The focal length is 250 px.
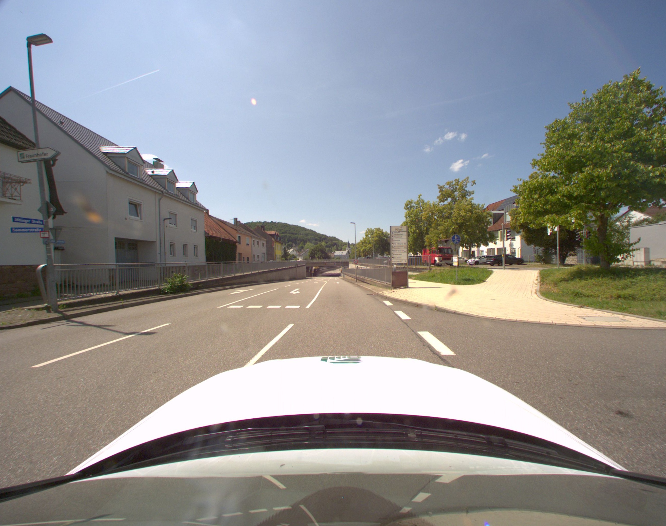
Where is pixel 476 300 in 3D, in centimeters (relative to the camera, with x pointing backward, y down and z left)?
(-930, 144, -518)

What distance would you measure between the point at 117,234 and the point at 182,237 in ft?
25.9

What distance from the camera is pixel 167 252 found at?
74.7 feet

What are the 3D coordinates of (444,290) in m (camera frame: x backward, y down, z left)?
(-12.31, 1.43, -5.26)

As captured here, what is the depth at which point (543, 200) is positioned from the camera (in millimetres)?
10535

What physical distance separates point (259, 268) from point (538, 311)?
2842cm

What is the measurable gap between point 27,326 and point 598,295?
16610 millimetres

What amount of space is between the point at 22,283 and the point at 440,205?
101ft

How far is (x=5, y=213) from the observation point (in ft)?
36.6

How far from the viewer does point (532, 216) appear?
1119cm

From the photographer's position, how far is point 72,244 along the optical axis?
16.1 meters

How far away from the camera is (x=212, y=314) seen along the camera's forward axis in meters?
8.09

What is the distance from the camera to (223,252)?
35091mm

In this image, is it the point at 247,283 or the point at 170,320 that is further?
the point at 247,283

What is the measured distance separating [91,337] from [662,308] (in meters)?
13.3

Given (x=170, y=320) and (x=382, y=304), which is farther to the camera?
(x=382, y=304)

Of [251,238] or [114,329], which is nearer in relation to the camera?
[114,329]

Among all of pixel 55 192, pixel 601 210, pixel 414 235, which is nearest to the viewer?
pixel 601 210

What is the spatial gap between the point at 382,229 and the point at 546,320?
143 feet

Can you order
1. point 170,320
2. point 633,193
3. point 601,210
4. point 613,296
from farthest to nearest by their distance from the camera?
point 601,210, point 633,193, point 613,296, point 170,320

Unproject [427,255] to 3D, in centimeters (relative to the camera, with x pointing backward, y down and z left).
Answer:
(-3070, -78, -1110)

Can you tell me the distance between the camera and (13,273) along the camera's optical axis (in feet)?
37.5

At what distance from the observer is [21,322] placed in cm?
660
